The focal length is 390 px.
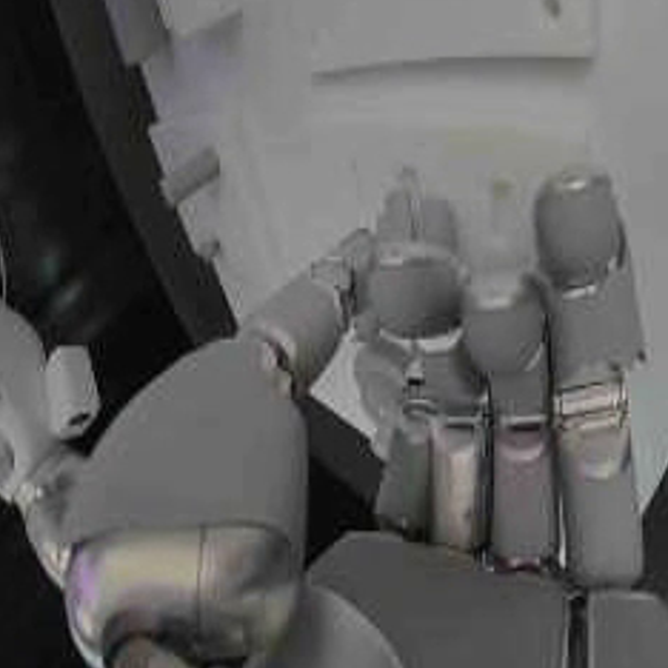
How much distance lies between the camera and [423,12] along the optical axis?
0.10 metres

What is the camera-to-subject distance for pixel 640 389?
0.352 feet

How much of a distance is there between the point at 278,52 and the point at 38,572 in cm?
151.1

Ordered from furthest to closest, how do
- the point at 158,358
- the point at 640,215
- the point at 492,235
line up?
the point at 158,358 → the point at 492,235 → the point at 640,215

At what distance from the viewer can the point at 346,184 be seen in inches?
6.51

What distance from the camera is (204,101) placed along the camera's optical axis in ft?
0.75

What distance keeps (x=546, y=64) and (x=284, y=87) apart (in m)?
0.12

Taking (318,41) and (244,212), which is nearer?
(318,41)

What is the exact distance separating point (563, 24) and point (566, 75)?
0.55 inches

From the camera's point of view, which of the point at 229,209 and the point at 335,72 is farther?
the point at 229,209

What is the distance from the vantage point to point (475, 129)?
10.6 centimetres

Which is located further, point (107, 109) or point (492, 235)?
point (107, 109)

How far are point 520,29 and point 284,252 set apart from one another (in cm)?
18.5

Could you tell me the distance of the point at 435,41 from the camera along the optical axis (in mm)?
100

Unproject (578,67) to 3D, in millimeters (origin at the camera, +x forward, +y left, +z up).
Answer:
(81, -65, 57)

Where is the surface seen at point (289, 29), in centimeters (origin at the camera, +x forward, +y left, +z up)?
(14.8, 2.1, 10.5)

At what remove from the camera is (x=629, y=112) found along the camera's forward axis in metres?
0.08

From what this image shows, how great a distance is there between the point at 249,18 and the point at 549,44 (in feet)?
0.46

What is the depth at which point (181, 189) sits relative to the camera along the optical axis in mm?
217

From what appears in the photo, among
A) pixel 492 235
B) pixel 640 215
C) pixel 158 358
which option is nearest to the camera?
pixel 640 215

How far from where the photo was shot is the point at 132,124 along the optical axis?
0.39 metres

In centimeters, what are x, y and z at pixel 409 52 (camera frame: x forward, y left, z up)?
(10.8, -2.3, 7.1)

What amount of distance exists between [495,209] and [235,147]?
153 mm
